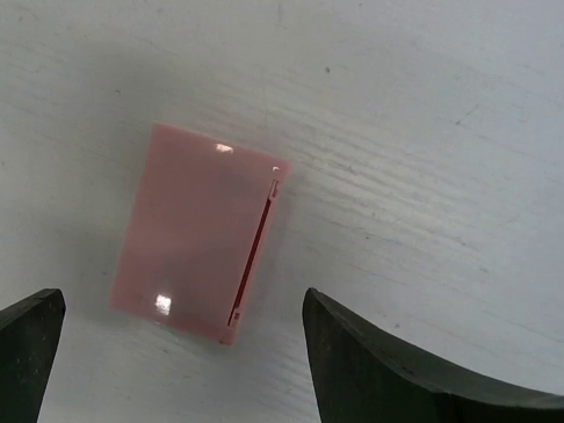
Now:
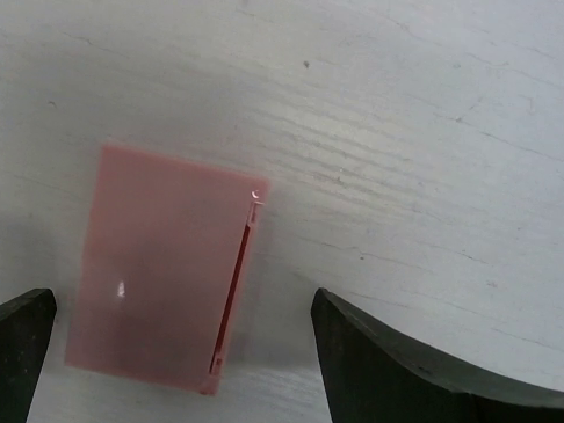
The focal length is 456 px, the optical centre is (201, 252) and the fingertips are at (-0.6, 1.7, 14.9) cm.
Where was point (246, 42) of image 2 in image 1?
[278, 49]
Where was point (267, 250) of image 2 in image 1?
[284, 224]
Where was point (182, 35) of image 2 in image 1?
[227, 41]
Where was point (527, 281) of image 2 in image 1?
[516, 269]
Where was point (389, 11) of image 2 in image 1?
[399, 29]
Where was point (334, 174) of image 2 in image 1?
[346, 163]
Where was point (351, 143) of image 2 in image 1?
[361, 137]
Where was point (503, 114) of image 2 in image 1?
[496, 120]
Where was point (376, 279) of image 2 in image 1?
[379, 258]
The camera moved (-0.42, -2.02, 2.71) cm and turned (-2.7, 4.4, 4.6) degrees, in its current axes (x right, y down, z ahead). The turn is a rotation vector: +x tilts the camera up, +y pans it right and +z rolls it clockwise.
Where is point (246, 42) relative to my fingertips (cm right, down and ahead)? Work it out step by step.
Same point in image 1: (278, 49)
Lens distortion: small
With the camera's turn undone = (278, 49) rotated by (2.7, -4.4, -4.6) degrees = (226, 20)
Parallax in y = 20 - 42 = -22 px
Pixels from centre = 20 - 252 = -232 px
Depth = (focal length * move down - pixels from centre * move ahead) / parallax = (456 * (-2.02) - (-232) * 2.71) / (-22) = (-921.12 - (-628.72)) / (-22) = -292.4 / (-22) = 13.3 cm
Right of the camera = (x - centre x) * depth / focal length = (246 - 201) * 13.3 / 456 = 1.3 cm
Down from the camera = (y - centre y) * depth / focal length = (42 - 252) * 13.3 / 456 = -6.1 cm
From the fingertips = (right, down, depth) - fingertips = (1.3, -6.1, 13.3) - (-0.6, 1.7, 14.9) = (1.9, -7.8, -1.6) cm
Would the fingertips close on that exact spot? no
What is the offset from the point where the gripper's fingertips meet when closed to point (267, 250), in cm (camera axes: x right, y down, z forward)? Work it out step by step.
Same point in image 1: (284, 224)
Lens distortion: small
With the camera's turn undone = (284, 224) rotated by (2.7, -4.4, -4.6) degrees = (245, 198)
Parallax in y = 198 - 250 = -52 px
Pixels from centre = 198 - 252 = -54 px
Depth = (focal length * move down - pixels from centre * move ahead) / parallax = (456 * (-2.02) - (-54) * 2.71) / (-52) = (-921.12 - (-146.34)) / (-52) = -774.78 / (-52) = 14.9 cm
Right of the camera = (x - centre x) * depth / focal length = (267 - 201) * 14.9 / 456 = 2.2 cm
Down from the camera = (y - centre y) * depth / focal length = (250 - 252) * 14.9 / 456 = -0.1 cm
From the fingertips = (right, down, depth) - fingertips = (2.2, -0.1, 14.9) - (-0.6, 1.7, 14.9) = (2.8, -1.8, 0.0) cm
Would the fingertips close on that exact spot? maybe
